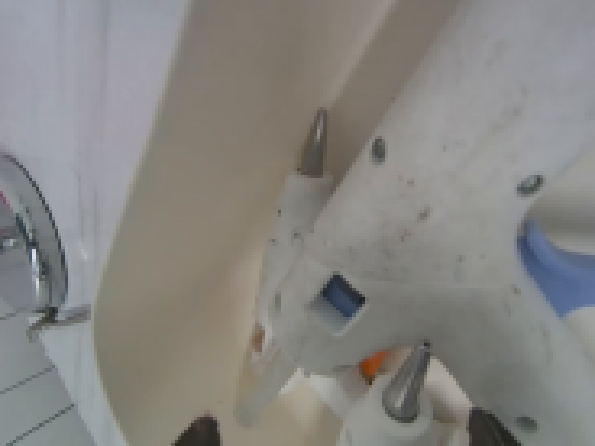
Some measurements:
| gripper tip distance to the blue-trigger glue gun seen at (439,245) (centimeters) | 5.7 |
